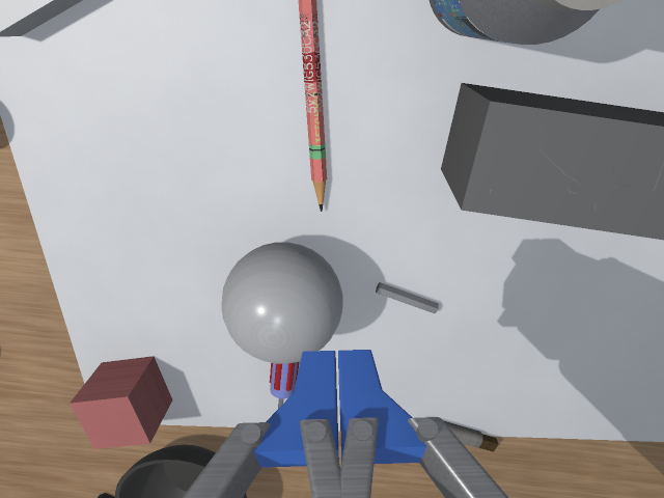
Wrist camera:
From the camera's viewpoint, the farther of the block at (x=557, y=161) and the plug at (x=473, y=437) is the plug.
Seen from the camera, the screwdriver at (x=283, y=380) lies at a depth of 12.2 inches.
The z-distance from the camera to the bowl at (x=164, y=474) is 14.8 inches.
